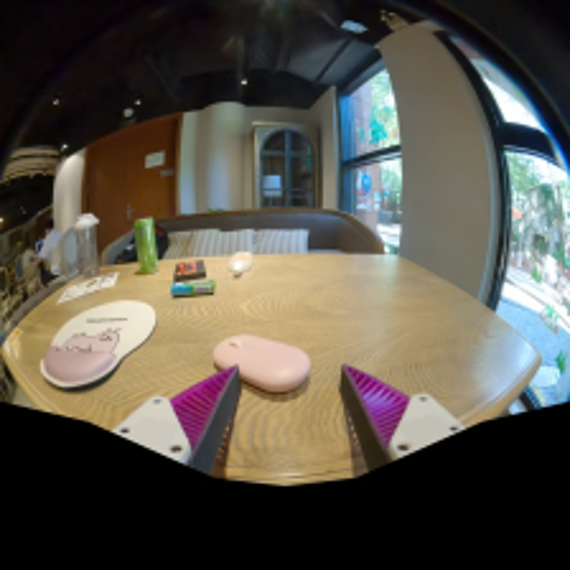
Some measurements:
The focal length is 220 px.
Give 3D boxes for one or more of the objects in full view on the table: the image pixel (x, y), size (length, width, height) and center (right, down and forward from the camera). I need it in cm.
pink computer mouse: [268, 365]; [9.4, 4.9, 2.7]; [-2.4, 7.7, 20.3] cm

